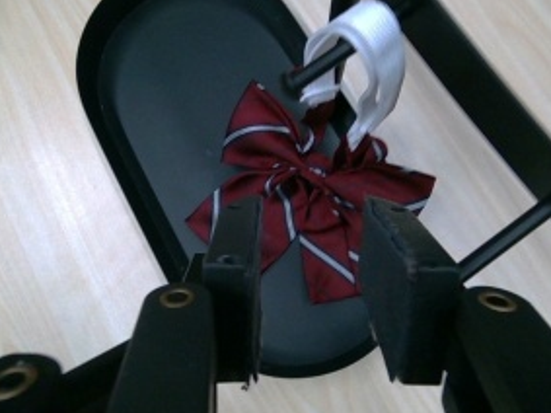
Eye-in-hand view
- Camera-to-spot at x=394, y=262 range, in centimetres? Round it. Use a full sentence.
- The photo places the spot at x=394, y=262 at a depth of 8 centimeters.
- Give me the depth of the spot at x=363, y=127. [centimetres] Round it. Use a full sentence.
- The camera's distance to the spot at x=363, y=127 comes out to 15 centimeters.
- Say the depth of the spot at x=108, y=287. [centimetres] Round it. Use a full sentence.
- The distance between the lens and the spot at x=108, y=287 is 29 centimeters.
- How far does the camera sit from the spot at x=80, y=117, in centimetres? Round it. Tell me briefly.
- The spot at x=80, y=117 sits 31 centimeters from the camera.
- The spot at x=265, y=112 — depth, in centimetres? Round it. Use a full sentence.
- The spot at x=265, y=112 has a depth from the camera of 26 centimeters.
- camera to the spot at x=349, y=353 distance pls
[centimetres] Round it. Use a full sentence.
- Looking through the camera, the spot at x=349, y=353 is about 28 centimeters away.
